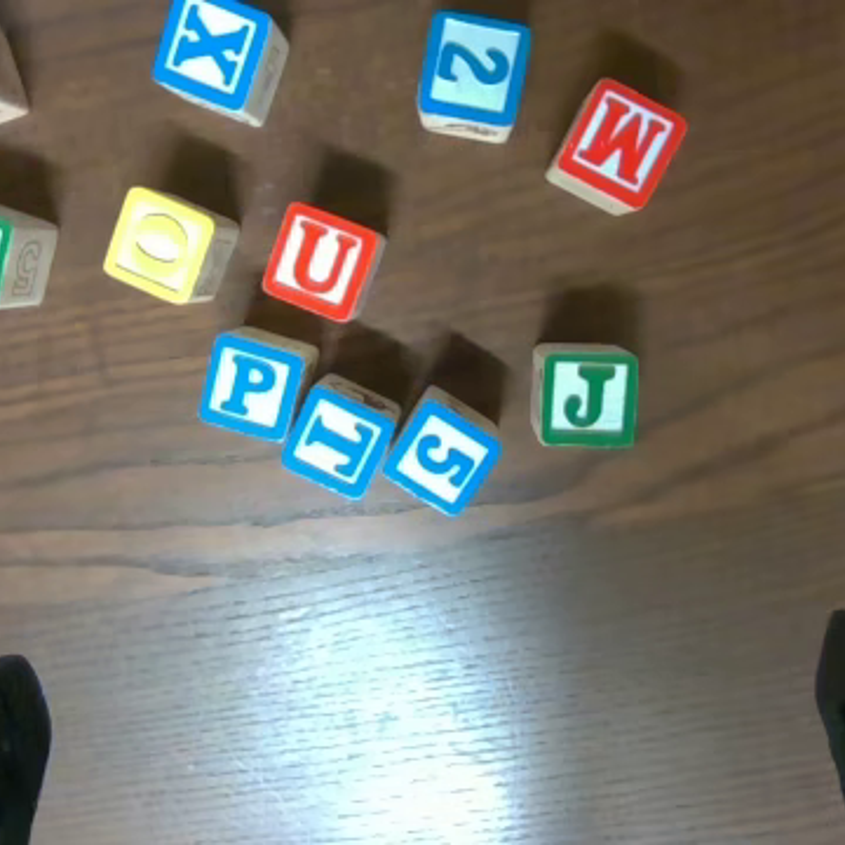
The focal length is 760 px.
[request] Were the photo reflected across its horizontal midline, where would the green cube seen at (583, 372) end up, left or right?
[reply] right
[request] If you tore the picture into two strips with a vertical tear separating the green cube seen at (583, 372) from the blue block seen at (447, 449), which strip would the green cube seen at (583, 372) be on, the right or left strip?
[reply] right
